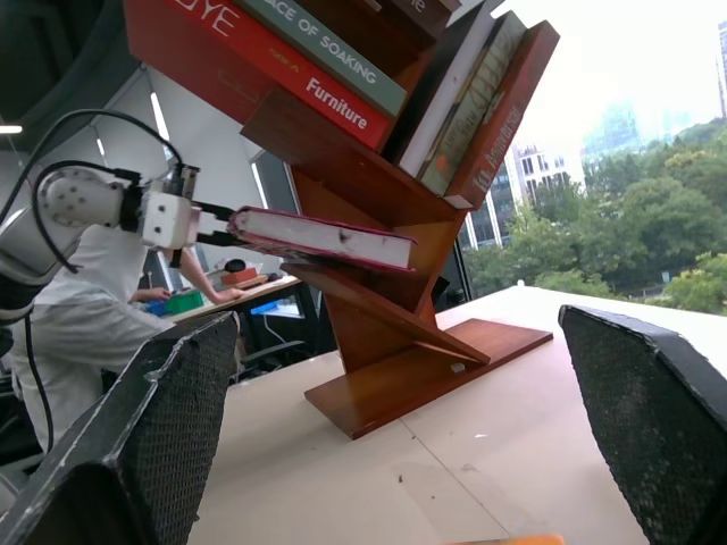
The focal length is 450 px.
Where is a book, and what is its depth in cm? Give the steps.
Pixel: (266, 232)
Edge pixels: (229, 224), (407, 258)
Size in pixels = √((407 − 229)² + (258 − 224)²) = 181 px
Real size ≈ 16.5 cm
Depth = focal length × real size ÷ size in pixels = 450 × 16.5 ÷ 181 = 41.0 cm
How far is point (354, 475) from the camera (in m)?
0.382
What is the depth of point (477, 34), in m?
0.450
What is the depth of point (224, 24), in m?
0.361
